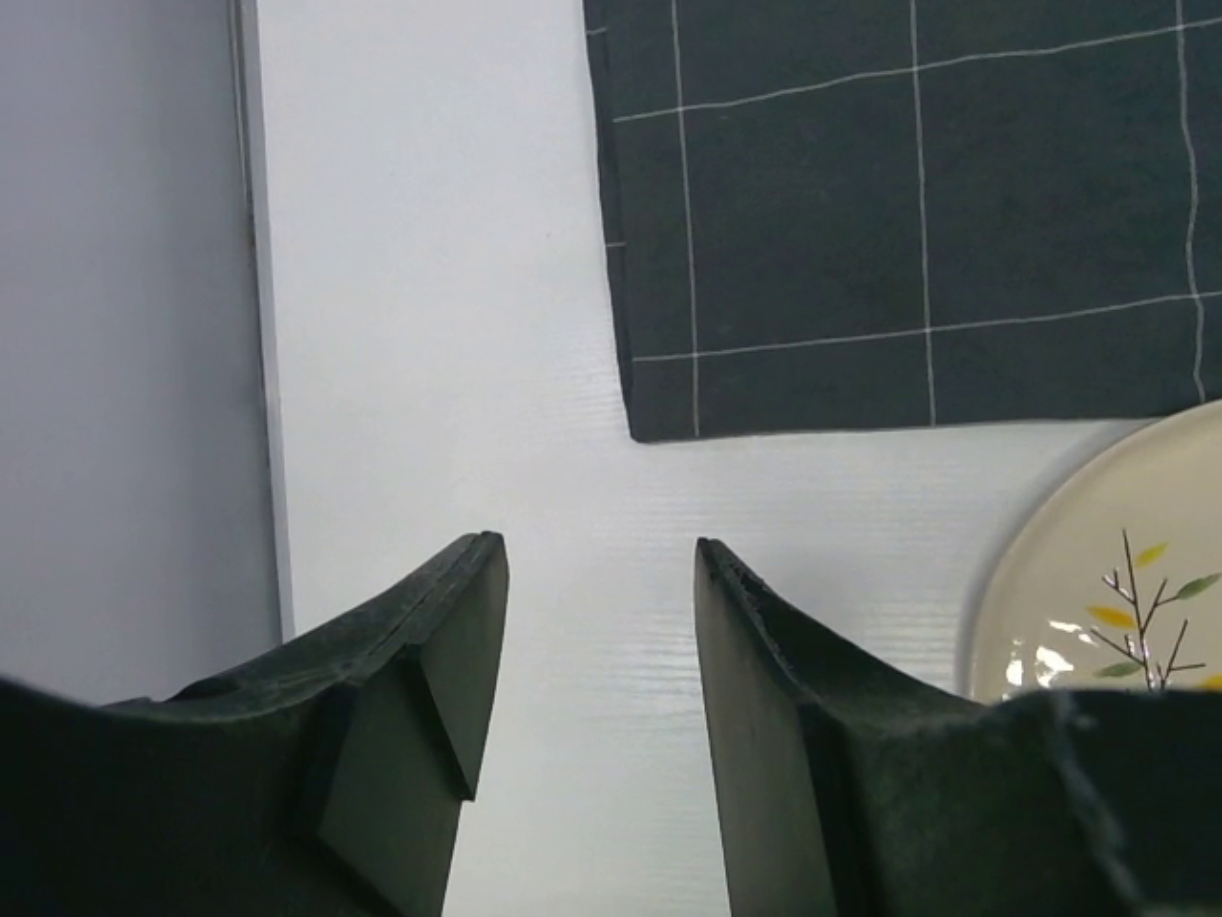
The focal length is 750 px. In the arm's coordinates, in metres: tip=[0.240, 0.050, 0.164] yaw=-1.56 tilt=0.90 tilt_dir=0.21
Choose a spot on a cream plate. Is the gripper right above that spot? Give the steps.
Cream plate: pixel (1104, 593)
Going straight down, the gripper lands at: (709, 502)
Gap right in the picture ≈ 0.142 m
Gap up in the picture ≈ -0.029 m
Picture right, in the arm's axes = (cos(yaw), sin(yaw)) = (cos(-1.56), sin(-1.56)) = (0.011, -1.000)
Picture up, in the arm's axes = (-sin(yaw), cos(yaw)) = (1.000, 0.011)
Move = gap right × picture right + gap up × picture up = 0.142 × (0.011, -1.000) + (-0.029) × (1.000, 0.011) = (-0.027, -0.142) m
Goal = tip + move = (0.240, 0.050) + (-0.027, -0.142) = (0.213, -0.092) m
Distance to move = √((-0.027)² + (-0.142)²) = 0.145 m
Lined up (within 0.02 m)? 0.145 ≥ 0.02, so no
